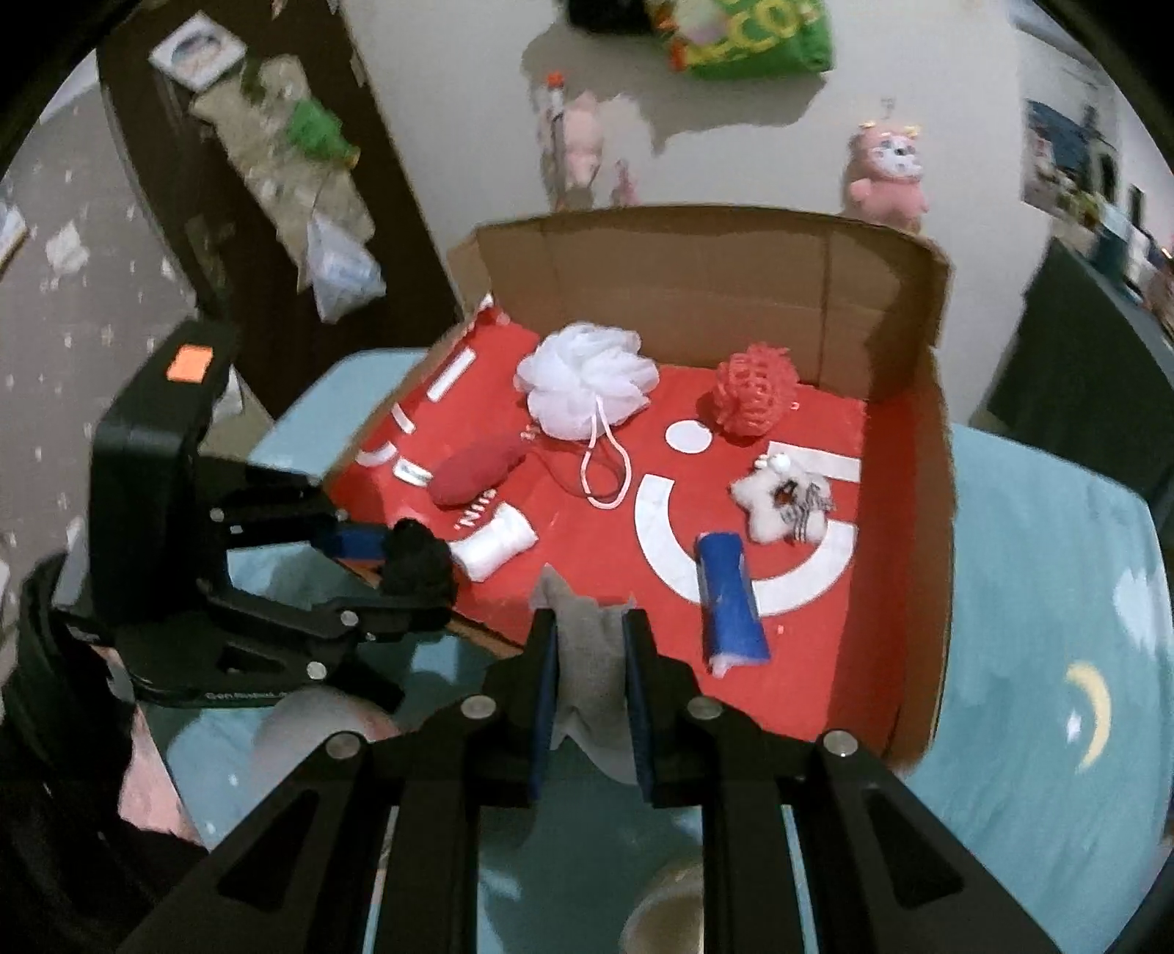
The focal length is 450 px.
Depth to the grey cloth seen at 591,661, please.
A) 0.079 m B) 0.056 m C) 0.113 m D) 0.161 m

C

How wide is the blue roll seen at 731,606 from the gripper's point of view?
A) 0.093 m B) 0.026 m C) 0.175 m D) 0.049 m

B

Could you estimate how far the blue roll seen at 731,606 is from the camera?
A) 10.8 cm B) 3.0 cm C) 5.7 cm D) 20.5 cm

D

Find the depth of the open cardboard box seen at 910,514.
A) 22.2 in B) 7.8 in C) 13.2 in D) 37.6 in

B

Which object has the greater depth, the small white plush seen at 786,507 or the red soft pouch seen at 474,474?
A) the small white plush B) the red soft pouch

B

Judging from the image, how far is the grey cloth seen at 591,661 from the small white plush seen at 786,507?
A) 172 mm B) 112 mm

A

